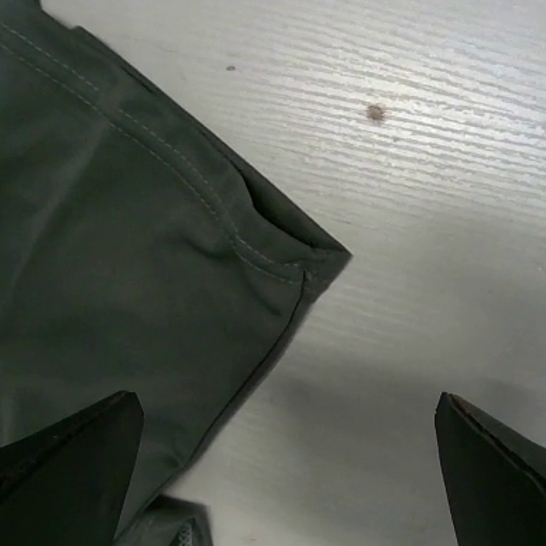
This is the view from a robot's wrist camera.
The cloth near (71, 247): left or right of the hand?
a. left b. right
a.
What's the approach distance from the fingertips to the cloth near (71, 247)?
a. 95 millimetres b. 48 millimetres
a.
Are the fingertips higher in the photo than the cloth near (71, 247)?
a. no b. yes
a.
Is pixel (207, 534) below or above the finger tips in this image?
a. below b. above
a.
